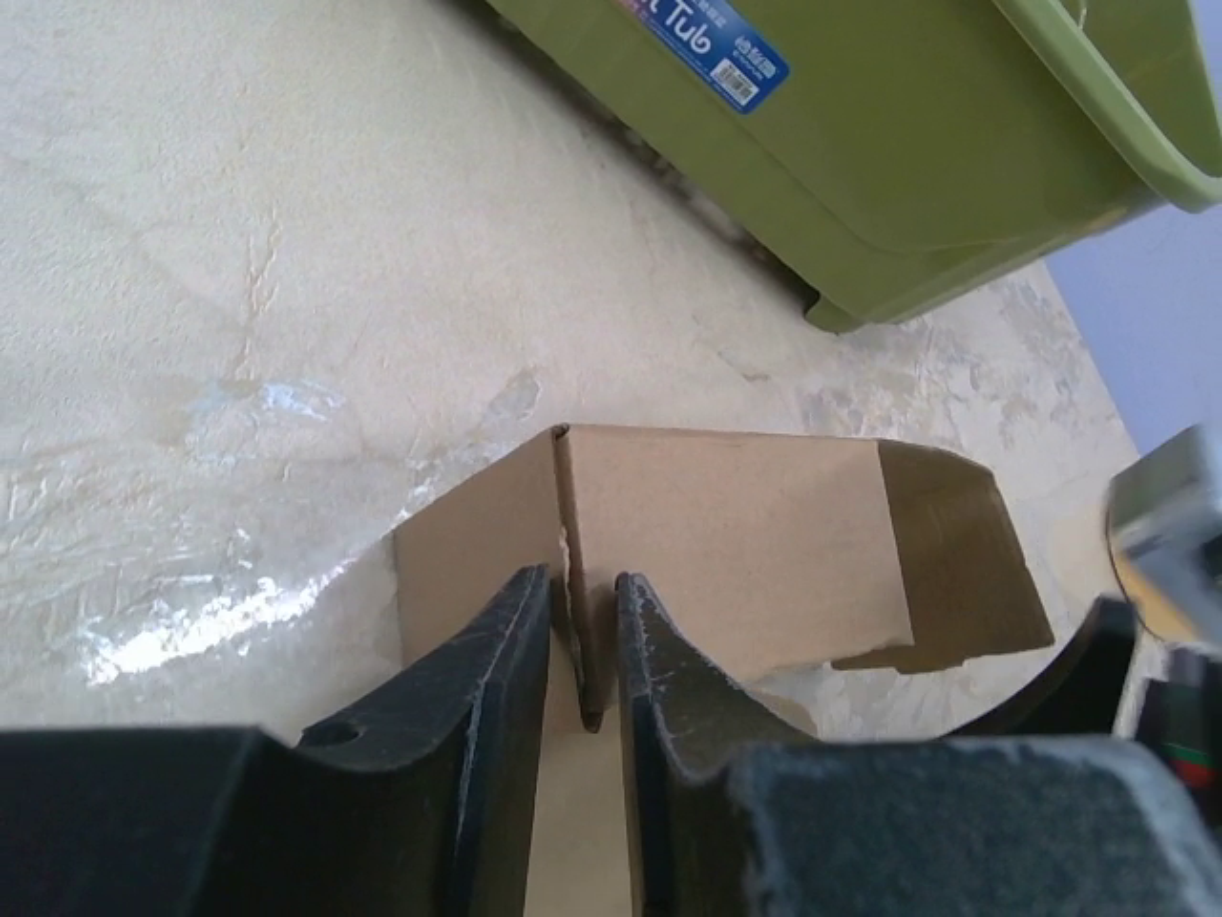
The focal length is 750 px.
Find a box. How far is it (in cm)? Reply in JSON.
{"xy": [791, 553], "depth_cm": 18.2}
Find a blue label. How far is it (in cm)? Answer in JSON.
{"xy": [707, 33], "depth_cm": 27.6}
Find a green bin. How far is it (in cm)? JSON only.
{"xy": [940, 142], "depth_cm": 27.8}
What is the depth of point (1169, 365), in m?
0.605
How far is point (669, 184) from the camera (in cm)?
36.4
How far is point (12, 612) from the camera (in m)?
0.174
